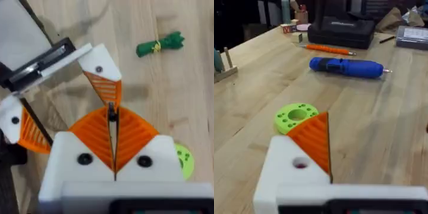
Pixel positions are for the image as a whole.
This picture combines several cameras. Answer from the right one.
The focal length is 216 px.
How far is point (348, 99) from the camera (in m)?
0.518
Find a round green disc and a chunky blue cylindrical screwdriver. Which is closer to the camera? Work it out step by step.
Round green disc: at (296, 116), depth ≈ 45.4 cm
Chunky blue cylindrical screwdriver: at (344, 67), depth ≈ 58.9 cm
Comparison: 45.4 < 58.9
Closer: round green disc
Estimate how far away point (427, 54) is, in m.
0.754
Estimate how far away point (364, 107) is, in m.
0.493
